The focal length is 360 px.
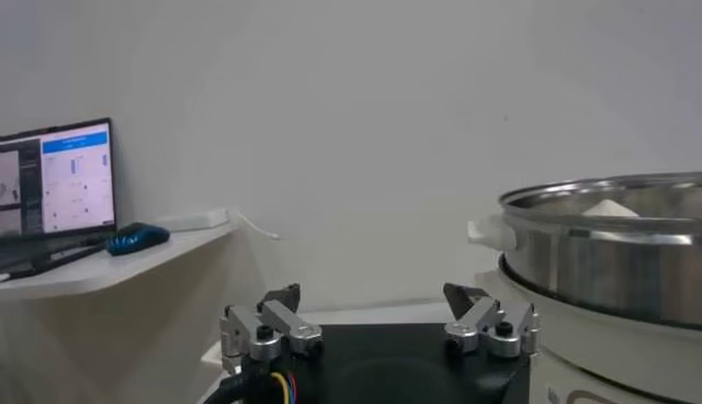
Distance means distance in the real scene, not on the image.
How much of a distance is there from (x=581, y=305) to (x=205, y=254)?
0.700 m

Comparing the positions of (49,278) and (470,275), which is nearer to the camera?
(49,278)

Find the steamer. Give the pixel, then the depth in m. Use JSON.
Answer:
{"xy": [614, 257], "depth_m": 0.255}

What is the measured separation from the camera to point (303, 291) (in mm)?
754

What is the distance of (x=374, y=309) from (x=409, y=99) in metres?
0.408

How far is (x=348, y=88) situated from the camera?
67.7 centimetres

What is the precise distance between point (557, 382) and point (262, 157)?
23.54 inches

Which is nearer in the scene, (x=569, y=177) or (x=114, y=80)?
(x=569, y=177)

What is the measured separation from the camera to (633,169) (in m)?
0.621

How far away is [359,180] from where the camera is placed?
0.699m

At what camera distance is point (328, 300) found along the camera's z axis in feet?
2.457

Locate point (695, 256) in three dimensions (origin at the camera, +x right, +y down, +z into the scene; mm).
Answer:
(219, 31, 228)

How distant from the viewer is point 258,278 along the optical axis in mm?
766

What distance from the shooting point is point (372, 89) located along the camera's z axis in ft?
2.202

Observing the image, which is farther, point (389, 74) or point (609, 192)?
point (389, 74)

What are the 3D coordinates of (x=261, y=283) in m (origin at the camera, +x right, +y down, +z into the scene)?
(-0.190, 0.161, 0.768)

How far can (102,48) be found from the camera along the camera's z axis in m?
0.744

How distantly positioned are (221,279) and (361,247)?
0.317m
